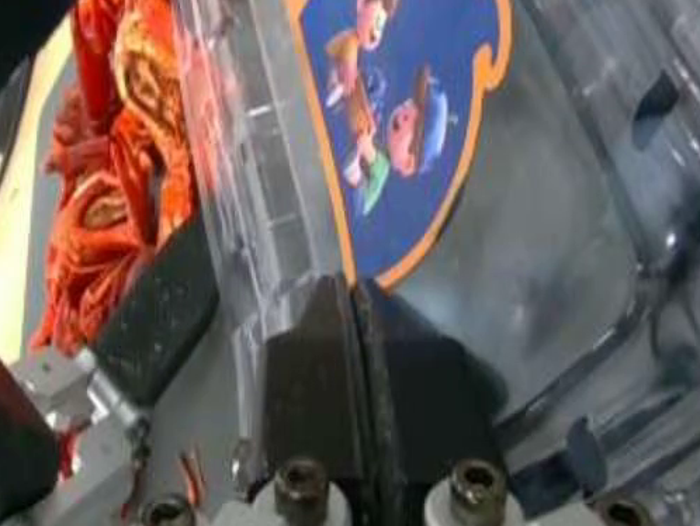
Tell me the distance from the viewpoint to the spot at pixel (92,491).
Options: 12 centimeters | 17 centimeters
-> 17 centimeters
which of the spot at pixel (51,317) and the spot at pixel (137,381) does the camera see from farther away
Options: the spot at pixel (137,381) | the spot at pixel (51,317)
-> the spot at pixel (51,317)
Depth of the spot at pixel (371,345) from the viewer?
Options: 12 centimeters | 7 centimeters
-> 12 centimeters
Less than 50 centimeters from the camera: is that where the spot at pixel (65,345) is?
Options: Yes | No
-> Yes
